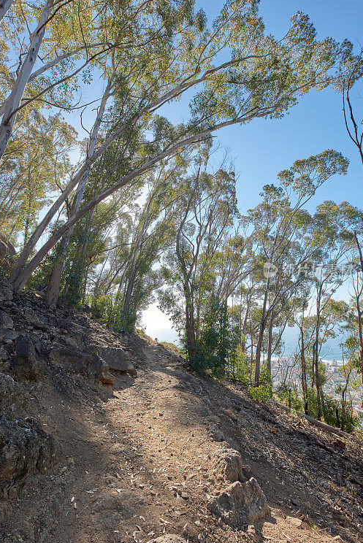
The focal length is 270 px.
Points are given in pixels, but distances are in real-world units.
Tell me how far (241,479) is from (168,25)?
36.0 ft

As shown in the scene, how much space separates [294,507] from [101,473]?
9.18 ft

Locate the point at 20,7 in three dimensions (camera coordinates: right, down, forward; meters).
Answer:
(-5.05, -8.27, 8.57)

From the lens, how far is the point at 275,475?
15.1 ft

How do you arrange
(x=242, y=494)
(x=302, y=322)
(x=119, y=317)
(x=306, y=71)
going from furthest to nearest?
(x=302, y=322) → (x=119, y=317) → (x=306, y=71) → (x=242, y=494)

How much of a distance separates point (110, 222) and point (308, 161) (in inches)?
436

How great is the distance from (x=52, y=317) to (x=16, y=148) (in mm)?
12350

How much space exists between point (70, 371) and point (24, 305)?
2560 mm

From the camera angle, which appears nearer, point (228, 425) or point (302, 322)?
point (228, 425)

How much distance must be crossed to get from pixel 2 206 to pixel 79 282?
14027 mm

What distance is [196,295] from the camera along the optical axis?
10336mm

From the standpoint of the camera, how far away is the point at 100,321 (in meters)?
10.7

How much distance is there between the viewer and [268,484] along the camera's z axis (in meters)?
4.03

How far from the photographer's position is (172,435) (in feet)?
12.9

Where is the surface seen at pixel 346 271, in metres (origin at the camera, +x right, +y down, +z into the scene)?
(9.54, 0.02, 15.71)

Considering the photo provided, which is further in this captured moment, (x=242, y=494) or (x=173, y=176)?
(x=173, y=176)

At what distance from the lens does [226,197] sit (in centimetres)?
1404

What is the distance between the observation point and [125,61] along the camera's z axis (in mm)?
9167

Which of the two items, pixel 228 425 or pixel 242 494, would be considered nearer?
pixel 242 494

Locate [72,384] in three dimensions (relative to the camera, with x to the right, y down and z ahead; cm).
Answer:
(-159, 164, 402)

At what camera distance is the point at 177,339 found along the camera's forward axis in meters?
9.57

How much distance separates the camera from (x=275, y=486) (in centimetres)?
411

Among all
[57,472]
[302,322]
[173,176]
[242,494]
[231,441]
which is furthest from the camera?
[302,322]
